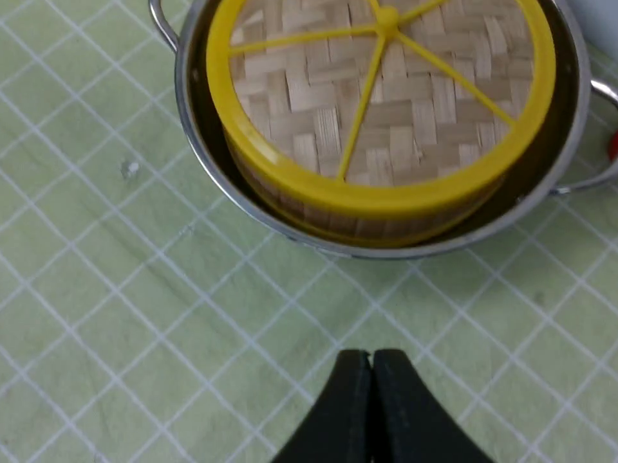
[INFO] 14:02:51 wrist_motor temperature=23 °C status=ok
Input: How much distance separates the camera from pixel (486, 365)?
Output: 38.3 cm
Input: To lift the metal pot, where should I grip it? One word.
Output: Handles
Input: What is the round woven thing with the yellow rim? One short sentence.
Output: It looks like a bamboo steamer with its lid on.
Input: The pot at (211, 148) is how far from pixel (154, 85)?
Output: 12.9 cm
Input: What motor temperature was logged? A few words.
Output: 23 °C
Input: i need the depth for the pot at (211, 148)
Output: 37.1 cm
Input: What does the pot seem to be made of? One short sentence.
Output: It seems to be made of shiny metal, likely stainless steel.
